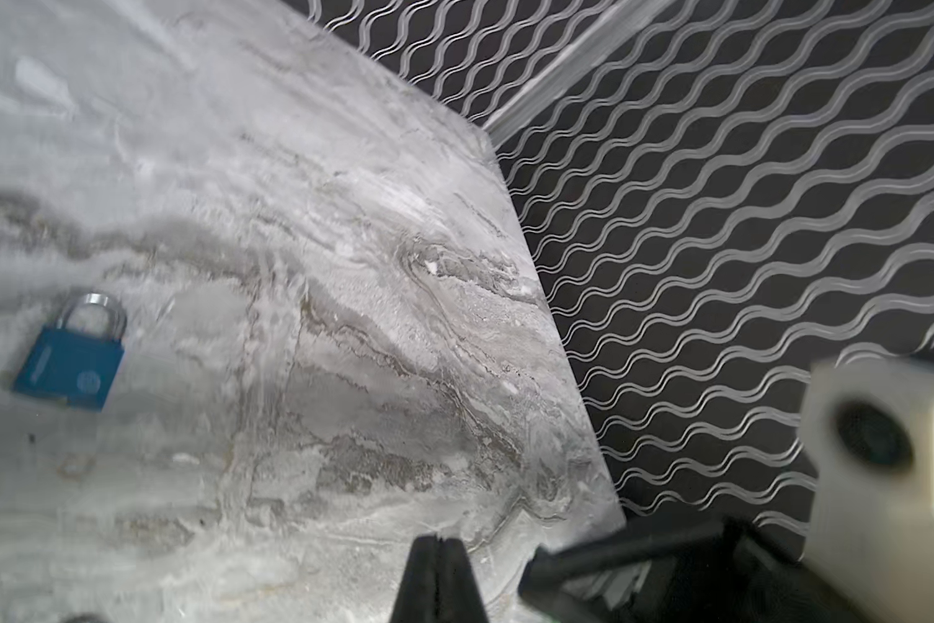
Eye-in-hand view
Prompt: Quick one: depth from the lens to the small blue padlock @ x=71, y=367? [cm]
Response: It's 21.9 cm away.

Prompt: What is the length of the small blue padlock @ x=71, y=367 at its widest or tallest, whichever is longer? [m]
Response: Around 0.066 m, longest side.

